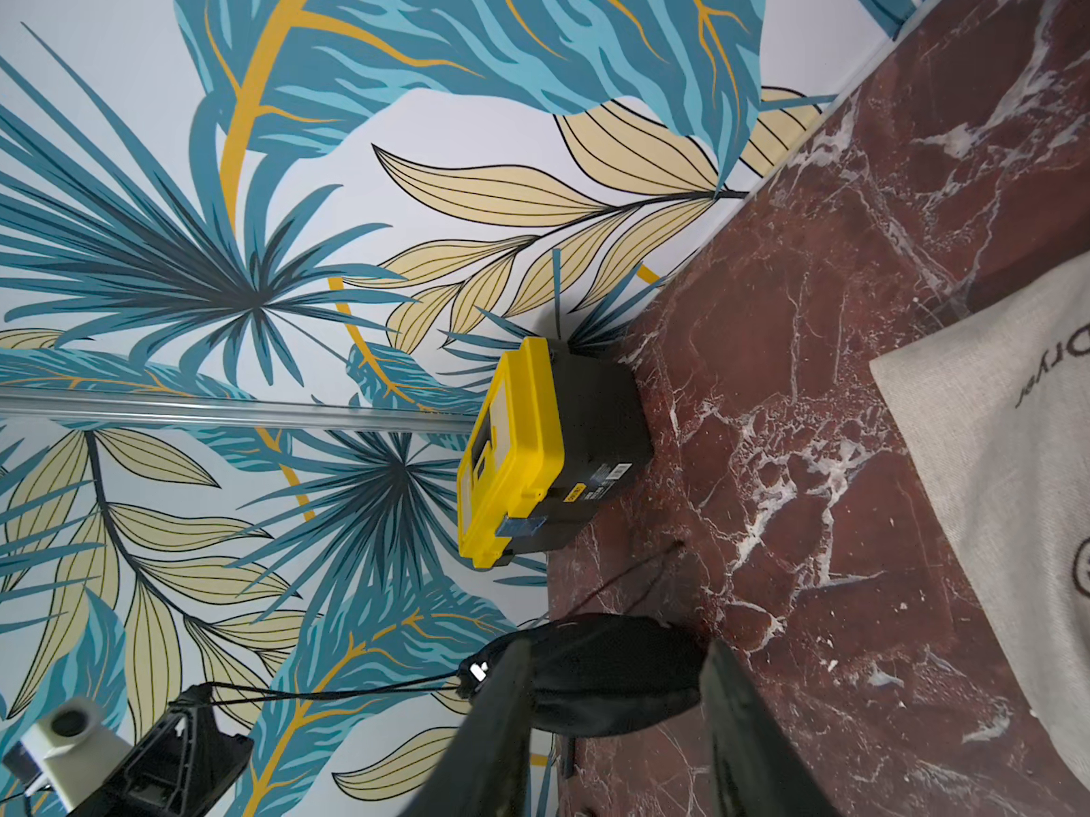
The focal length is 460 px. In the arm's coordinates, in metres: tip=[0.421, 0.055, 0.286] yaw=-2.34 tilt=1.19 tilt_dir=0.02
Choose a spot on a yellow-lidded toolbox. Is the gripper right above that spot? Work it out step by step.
Yellow-lidded toolbox: at (558, 444)
Where the gripper would land: (1035, 600)
Offset right in the picture ≈ -0.372 m
Offset up in the picture ≈ 0.107 m
Picture right, in the arm's axes = (cos(yaw), sin(yaw)) = (cos(-2.34), sin(-2.34)) = (-0.696, -0.718)
Picture up, in the arm's axes = (-sin(yaw), cos(yaw)) = (0.718, -0.696)
Move = offset right * picture right + offset up * picture up = -0.372 * (-0.696, -0.718) + 0.107 * (0.718, -0.696) = (0.336, 0.193) m
New position = tip + move = (0.421, 0.055) + (0.336, 0.193) = (0.757, 0.248) m
Length of the move = sqrt(0.336^2 + 0.193^2) = 0.387 m
Lined up (within 0.02 m)? 0.387 >= 0.02, so no
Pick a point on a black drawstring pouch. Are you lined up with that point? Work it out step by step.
Black drawstring pouch: at (618, 668)
Where the gripper would land: (1035, 600)
Offset right in the picture ≈ -0.325 m
Offset up in the picture ≈ -0.095 m
Picture right, in the arm's axes = (cos(yaw), sin(yaw)) = (cos(-2.34), sin(-2.34)) = (-0.696, -0.718)
Picture up, in the arm's axes = (-sin(yaw), cos(yaw)) = (0.718, -0.696)
Move = offset right * picture right + offset up * picture up = -0.325 * (-0.696, -0.718) + (-0.095) * (0.718, -0.696) = (0.158, 0.299) m
New position = tip + move = (0.421, 0.055) + (0.158, 0.299) = (0.579, 0.354) m
Length of the move = sqrt(0.158^2 + 0.299^2) = 0.338 m
Lined up (within 0.02 m)? 0.338 >= 0.02, so no
